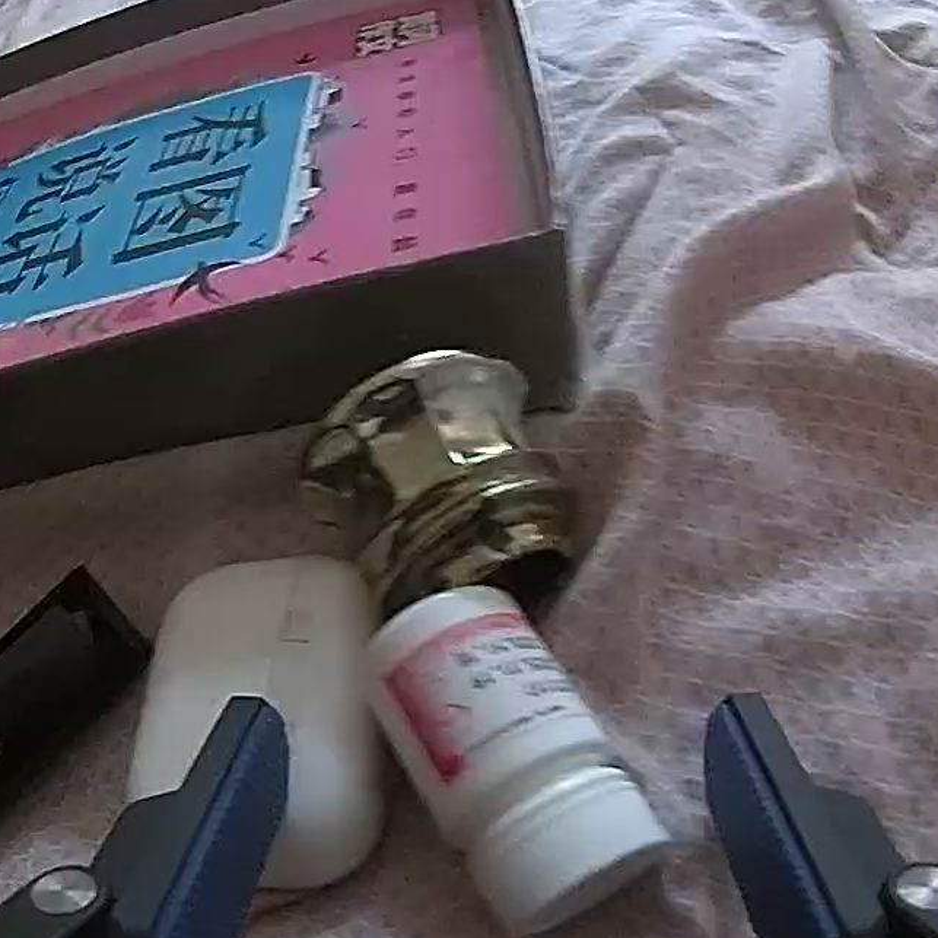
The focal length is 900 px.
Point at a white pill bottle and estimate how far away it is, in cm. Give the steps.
Position in the image: (496, 741)
Edge pixels: (426, 803), (584, 703)
Span in pixels = √((584 - 426)² + (803 - 703)²) = 187 px
Actual span ≈ 2.5 cm
Depth = focal length × actual span / span in pixels = 900 × 2.5 / 187 = 12.0 cm
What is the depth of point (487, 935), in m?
0.114
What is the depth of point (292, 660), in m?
0.136
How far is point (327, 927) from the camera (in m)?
0.117
